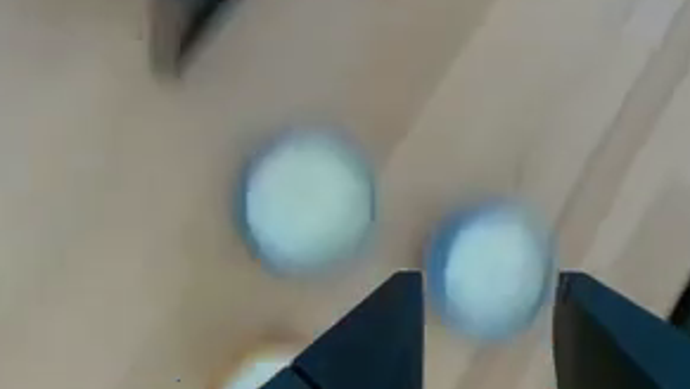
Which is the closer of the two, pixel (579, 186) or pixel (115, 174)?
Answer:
pixel (115, 174)
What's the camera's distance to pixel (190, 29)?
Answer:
13.9 in
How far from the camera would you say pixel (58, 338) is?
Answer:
13.6 in
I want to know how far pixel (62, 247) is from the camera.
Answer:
13.6 in
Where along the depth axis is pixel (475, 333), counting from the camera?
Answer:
14.2 in
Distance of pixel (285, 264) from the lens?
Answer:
13.3 in
